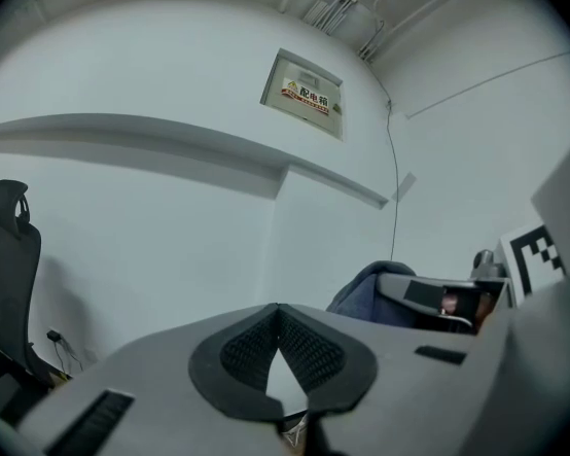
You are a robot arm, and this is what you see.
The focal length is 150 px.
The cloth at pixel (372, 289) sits 15.1 centimetres from the camera.
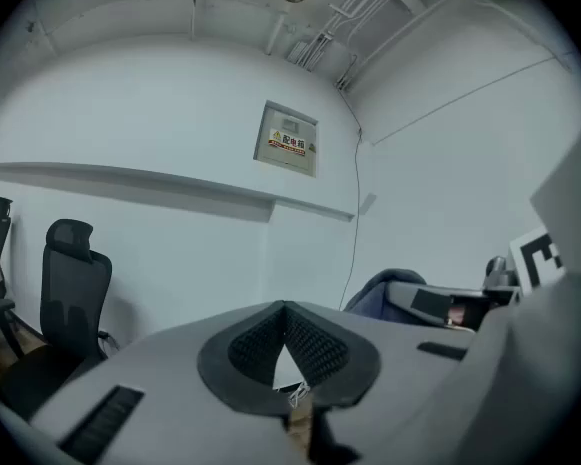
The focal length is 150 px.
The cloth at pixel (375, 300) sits 14.9 centimetres from the camera.
